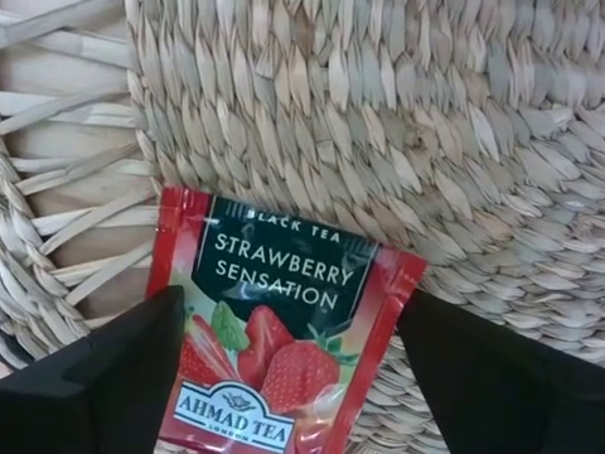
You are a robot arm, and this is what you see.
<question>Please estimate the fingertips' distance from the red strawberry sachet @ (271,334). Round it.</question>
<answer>The gap is 2 centimeters.</answer>
